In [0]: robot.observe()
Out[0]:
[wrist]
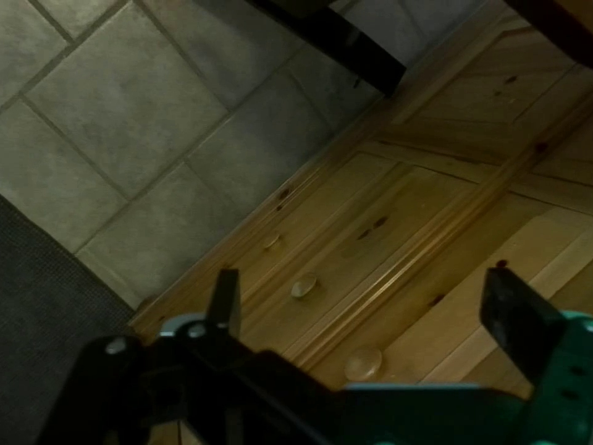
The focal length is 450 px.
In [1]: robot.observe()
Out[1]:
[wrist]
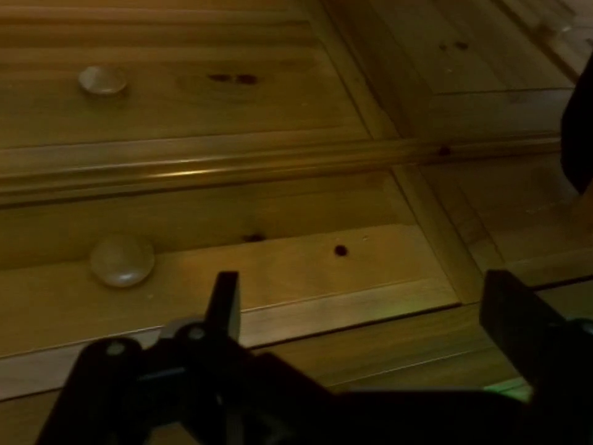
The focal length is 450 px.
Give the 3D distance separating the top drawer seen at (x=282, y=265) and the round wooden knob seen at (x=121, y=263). Estimated: 12 cm.
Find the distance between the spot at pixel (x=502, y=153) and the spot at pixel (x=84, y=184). They're about 43 cm apart.
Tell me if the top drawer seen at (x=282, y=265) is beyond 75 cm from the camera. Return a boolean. False
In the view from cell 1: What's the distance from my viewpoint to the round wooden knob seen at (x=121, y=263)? Roughly 32 cm from the viewpoint.
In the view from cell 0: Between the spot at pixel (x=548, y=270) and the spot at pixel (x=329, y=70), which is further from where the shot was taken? The spot at pixel (x=329, y=70) is more distant.
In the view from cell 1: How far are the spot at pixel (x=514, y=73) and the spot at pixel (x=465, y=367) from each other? I get 46 cm.
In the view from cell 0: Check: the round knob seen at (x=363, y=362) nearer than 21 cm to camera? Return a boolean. False
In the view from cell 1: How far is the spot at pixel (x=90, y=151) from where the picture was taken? That's 39 cm.
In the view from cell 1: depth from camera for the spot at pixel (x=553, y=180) Looks like 51 cm.
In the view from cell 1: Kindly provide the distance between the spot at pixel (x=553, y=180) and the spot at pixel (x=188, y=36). 44 cm
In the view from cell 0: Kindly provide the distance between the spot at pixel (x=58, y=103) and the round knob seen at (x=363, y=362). Around 81 cm, point to point.
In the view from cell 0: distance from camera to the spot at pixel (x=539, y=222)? Somewhere near 48 cm.
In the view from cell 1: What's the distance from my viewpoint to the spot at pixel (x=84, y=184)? Approximately 37 cm.
